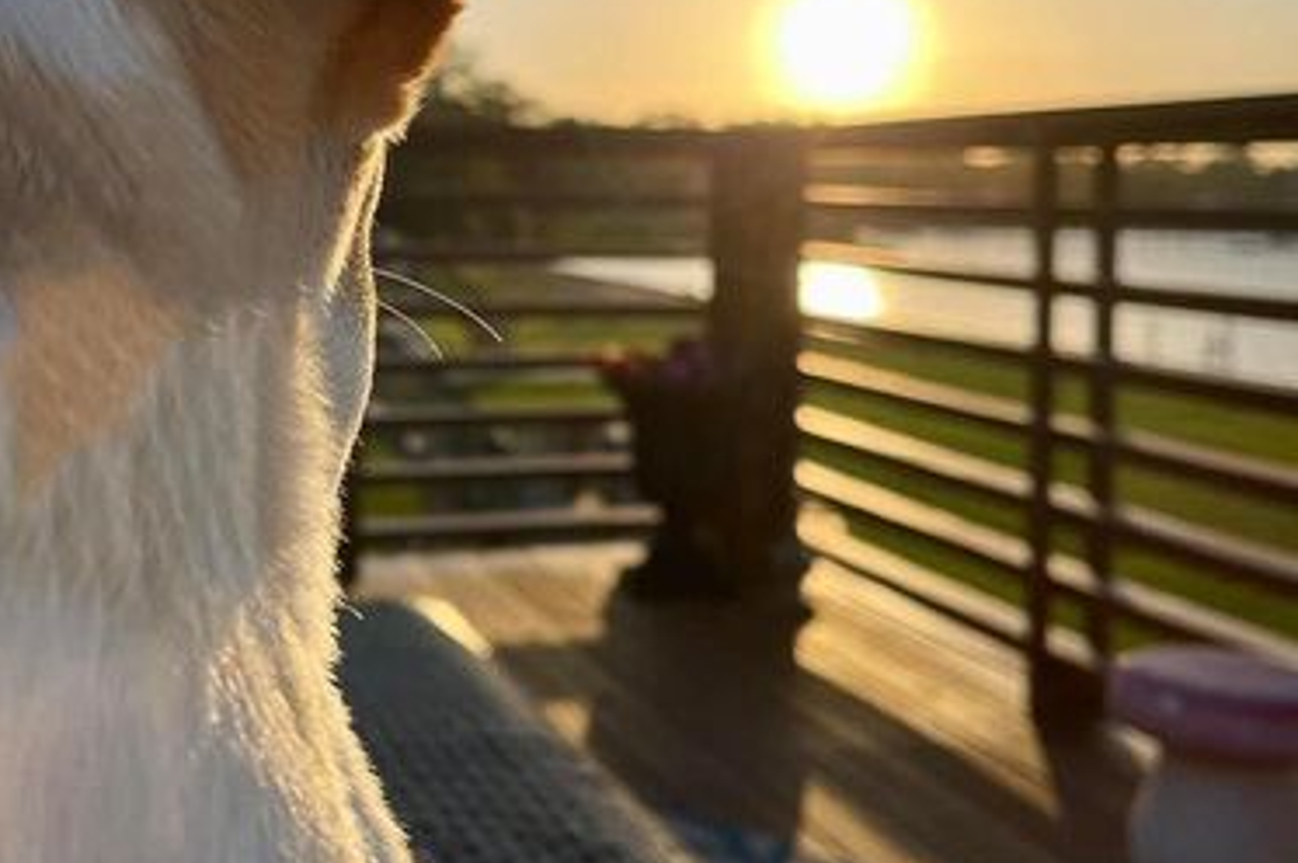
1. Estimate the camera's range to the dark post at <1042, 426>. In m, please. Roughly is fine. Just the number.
4.7
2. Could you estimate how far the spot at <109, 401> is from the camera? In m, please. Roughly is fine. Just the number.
2.0
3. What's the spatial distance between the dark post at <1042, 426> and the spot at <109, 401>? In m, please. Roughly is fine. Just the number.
3.0
